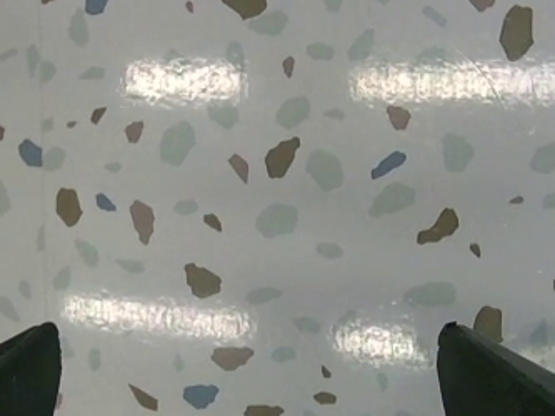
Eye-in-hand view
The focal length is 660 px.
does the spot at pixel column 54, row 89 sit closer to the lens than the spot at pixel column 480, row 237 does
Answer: No.
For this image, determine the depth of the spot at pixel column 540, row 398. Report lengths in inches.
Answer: About 3.9 inches.
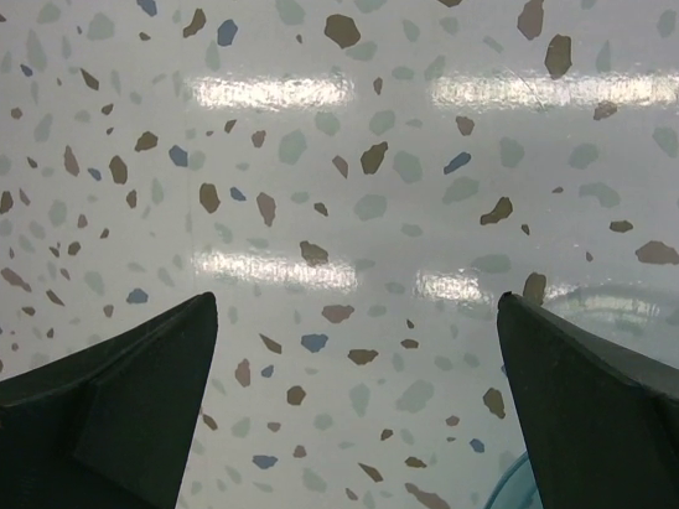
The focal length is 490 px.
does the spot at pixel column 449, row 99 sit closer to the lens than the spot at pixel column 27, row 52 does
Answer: Yes.
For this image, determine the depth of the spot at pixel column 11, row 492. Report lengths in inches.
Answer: About 2.6 inches.
